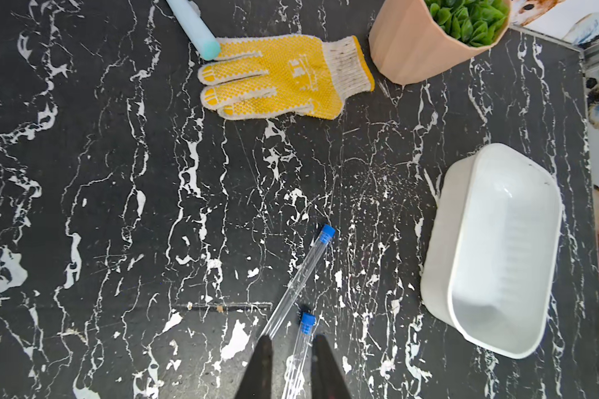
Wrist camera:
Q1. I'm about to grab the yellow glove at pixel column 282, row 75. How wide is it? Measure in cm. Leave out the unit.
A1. 10.2

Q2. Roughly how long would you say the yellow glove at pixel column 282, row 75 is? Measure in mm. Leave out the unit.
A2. 233

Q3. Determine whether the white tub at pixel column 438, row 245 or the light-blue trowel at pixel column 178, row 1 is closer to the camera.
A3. light-blue trowel

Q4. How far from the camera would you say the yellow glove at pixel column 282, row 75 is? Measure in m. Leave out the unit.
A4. 0.363

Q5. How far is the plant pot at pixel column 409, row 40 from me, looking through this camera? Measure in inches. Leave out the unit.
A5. 13.1

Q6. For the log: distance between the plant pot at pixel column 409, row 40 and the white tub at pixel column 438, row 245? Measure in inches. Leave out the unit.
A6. 9.8

